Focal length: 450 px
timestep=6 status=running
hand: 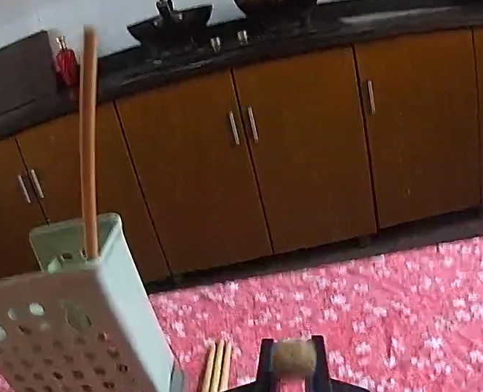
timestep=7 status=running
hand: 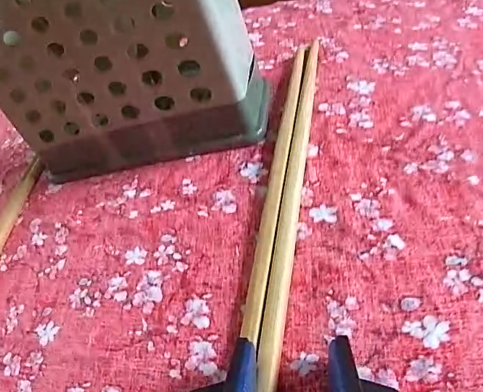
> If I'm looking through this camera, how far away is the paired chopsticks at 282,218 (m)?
0.17 meters
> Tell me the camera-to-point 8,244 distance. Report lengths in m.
0.22 meters
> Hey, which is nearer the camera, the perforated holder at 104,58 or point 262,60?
The perforated holder at 104,58
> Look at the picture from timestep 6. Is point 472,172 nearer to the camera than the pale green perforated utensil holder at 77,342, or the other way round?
The pale green perforated utensil holder at 77,342
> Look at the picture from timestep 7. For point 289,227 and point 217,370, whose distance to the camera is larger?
Point 289,227
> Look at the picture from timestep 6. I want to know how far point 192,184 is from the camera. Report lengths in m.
1.48 meters
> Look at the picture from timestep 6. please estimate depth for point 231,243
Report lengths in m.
1.58 meters
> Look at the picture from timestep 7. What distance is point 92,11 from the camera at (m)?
0.17 meters
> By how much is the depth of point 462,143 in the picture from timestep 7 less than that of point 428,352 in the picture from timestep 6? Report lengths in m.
0.13 meters
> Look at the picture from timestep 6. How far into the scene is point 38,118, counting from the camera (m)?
1.38 meters
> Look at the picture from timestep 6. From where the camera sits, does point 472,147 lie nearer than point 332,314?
No
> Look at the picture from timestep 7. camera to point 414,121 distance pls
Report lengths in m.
0.19 meters
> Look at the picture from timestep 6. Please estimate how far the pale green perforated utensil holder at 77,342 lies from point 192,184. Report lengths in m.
1.23 meters
